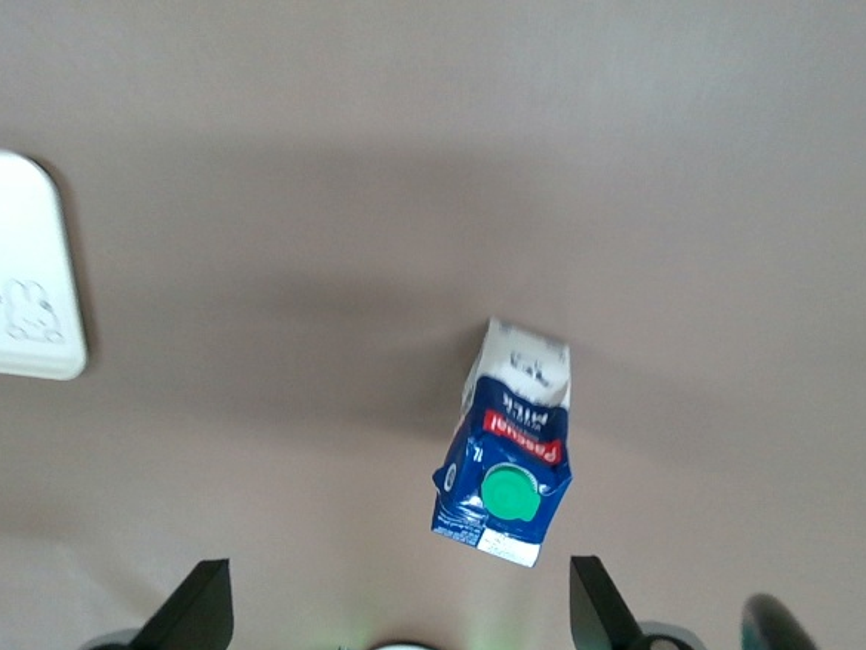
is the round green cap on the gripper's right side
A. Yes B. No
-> A.
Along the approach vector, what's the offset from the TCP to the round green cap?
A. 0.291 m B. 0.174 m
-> B.
